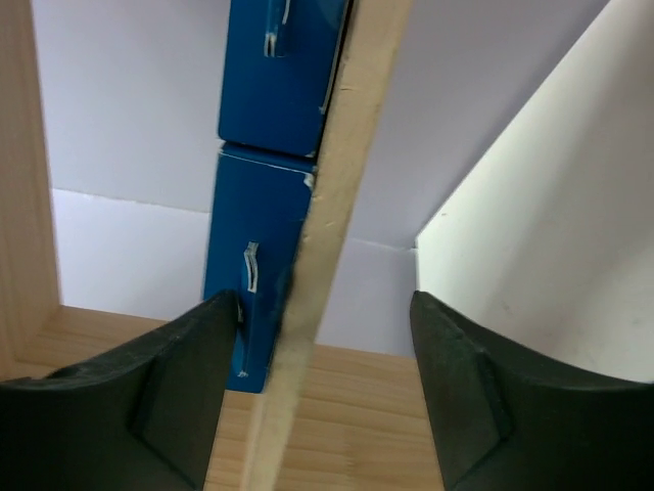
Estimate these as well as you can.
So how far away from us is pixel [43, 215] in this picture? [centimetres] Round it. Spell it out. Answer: thirty-three centimetres
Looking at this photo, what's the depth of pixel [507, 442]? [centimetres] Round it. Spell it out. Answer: seven centimetres
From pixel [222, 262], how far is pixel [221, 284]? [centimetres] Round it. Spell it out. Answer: one centimetre
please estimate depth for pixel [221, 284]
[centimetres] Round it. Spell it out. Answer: sixteen centimetres
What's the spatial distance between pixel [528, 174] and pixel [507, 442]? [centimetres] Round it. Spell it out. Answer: thirty-six centimetres
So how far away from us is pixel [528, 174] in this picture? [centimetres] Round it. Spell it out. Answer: thirty-seven centimetres
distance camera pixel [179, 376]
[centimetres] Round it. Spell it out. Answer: nine centimetres
